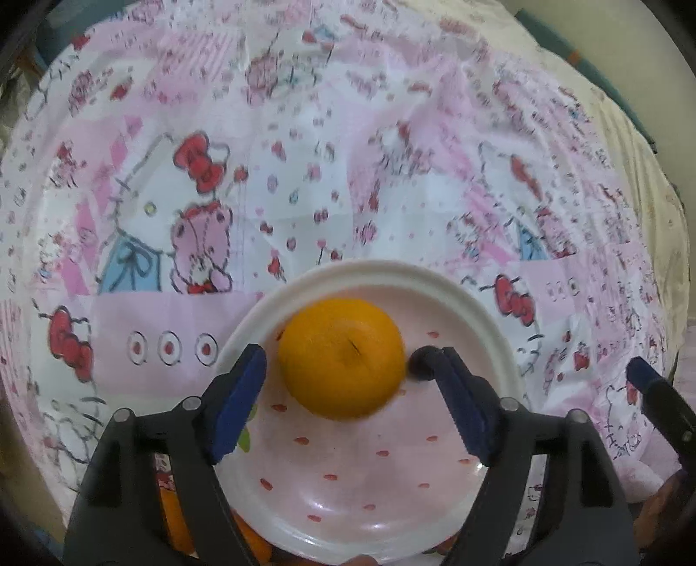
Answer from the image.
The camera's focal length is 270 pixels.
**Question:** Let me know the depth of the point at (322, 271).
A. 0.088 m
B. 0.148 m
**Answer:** B

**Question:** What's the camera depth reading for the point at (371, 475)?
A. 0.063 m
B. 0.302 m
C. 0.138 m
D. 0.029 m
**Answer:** C

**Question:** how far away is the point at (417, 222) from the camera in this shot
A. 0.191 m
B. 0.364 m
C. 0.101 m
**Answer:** A

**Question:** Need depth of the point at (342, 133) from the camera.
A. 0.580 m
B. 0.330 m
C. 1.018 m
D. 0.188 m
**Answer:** D

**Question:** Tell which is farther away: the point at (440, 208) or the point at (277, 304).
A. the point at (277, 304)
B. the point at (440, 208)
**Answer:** B

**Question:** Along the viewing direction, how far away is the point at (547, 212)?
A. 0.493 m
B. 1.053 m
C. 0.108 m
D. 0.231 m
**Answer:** D

